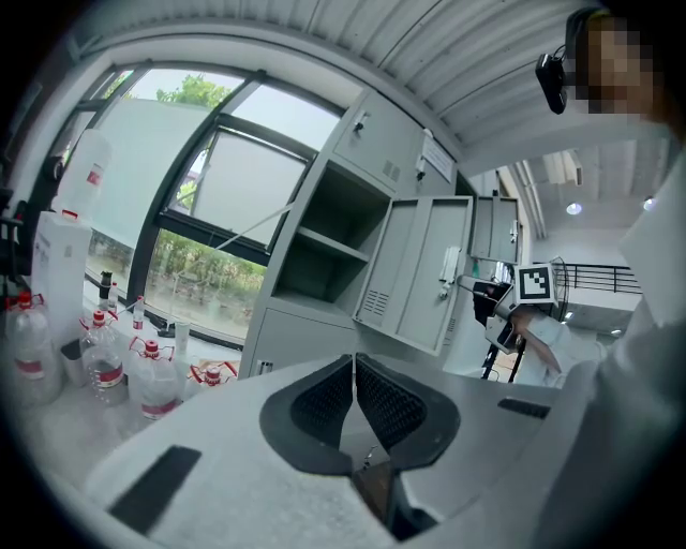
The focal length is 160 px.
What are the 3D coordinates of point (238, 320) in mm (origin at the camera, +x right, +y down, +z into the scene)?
(-755, 307, 971)

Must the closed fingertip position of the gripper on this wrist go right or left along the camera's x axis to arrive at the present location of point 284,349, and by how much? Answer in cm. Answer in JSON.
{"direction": "left", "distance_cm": 18.0}

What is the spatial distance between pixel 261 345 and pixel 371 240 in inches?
19.41

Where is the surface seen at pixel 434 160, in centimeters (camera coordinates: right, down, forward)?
(39.3, -52.8, 60.3)

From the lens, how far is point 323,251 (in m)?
0.664

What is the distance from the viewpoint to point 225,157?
2.835 ft

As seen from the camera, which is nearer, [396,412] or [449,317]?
[396,412]

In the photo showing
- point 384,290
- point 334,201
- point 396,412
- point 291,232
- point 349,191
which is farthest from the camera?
point 334,201

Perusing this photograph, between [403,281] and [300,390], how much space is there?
38.8cm

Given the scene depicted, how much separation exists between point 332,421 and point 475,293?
321 millimetres

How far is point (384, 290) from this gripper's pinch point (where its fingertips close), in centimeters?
35.7

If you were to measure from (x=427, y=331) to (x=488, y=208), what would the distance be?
3.022 ft

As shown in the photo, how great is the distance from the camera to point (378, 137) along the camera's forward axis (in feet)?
1.571

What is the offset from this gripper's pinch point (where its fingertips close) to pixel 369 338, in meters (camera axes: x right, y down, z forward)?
(0.059, 0.152, 0.397)

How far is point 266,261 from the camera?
992 mm

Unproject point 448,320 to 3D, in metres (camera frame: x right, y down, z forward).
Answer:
(0.217, 0.098, 0.315)

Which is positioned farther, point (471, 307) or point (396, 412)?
point (471, 307)

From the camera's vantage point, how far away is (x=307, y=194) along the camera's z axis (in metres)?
0.398

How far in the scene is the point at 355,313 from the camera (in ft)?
1.563

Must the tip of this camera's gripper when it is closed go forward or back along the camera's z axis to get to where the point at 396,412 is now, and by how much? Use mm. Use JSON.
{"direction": "back", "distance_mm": 45}

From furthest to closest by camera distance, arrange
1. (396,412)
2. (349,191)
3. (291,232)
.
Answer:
(349,191) → (291,232) → (396,412)

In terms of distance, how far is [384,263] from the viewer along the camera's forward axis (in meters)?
0.480

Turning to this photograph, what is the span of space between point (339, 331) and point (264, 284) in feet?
0.809

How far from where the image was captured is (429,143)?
58.8 cm

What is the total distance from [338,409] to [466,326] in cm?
92.2

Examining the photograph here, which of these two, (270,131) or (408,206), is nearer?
(408,206)

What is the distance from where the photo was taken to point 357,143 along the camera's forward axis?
1.467ft
